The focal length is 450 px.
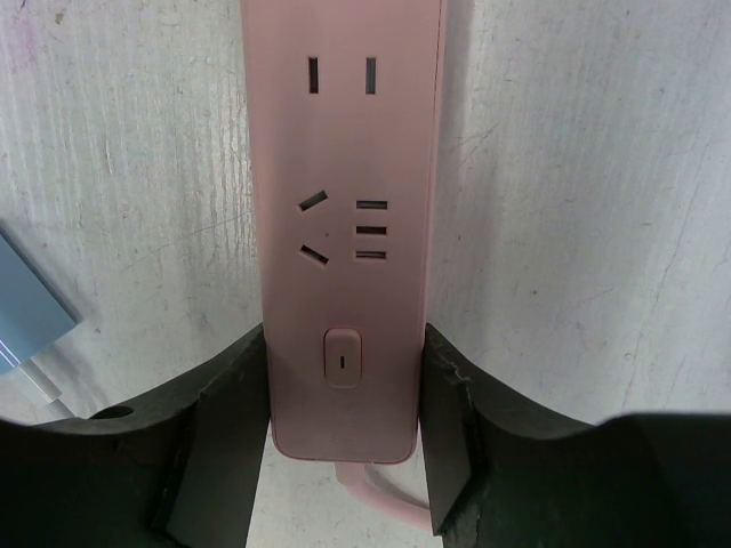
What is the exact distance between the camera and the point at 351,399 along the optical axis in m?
0.125

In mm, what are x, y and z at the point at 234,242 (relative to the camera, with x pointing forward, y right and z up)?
(141, -41, 12)

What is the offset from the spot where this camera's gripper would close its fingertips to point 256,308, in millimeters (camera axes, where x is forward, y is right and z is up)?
(0, -30, 7)

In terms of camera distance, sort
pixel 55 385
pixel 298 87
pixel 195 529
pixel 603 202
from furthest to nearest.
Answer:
1. pixel 55 385
2. pixel 603 202
3. pixel 298 87
4. pixel 195 529

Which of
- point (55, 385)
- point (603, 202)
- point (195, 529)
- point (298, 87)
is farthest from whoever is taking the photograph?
point (55, 385)

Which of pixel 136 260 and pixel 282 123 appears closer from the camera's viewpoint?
pixel 282 123

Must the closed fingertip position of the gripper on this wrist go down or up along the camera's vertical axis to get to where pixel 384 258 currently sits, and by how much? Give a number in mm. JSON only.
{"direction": "up", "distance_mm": 22}

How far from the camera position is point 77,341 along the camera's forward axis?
6.20 inches

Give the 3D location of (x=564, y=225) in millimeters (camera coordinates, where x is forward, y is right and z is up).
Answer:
(134, 60, 17)

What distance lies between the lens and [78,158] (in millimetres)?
134

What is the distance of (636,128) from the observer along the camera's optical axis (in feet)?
0.406

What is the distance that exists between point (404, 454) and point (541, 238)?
0.077m

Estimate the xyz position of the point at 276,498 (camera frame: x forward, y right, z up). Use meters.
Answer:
(0.179, -0.036, -0.087)

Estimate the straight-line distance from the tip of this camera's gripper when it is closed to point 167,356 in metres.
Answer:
0.065

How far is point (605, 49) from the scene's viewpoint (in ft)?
0.384

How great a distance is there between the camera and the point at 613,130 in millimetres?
124

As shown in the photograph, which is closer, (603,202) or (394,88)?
(394,88)

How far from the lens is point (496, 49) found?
0.118 metres

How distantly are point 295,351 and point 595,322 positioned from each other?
9.7 cm

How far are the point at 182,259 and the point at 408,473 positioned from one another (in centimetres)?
11.4

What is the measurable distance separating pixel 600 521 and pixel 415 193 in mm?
79

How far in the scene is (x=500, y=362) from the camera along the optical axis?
0.152 m

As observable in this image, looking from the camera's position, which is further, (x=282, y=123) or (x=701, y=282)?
(x=701, y=282)

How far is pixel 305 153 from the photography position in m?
0.104

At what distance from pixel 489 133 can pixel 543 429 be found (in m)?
0.089

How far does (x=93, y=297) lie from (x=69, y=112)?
0.059 metres

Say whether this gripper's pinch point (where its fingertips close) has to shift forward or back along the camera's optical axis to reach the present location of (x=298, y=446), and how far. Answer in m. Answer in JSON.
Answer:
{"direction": "back", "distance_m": 0.018}
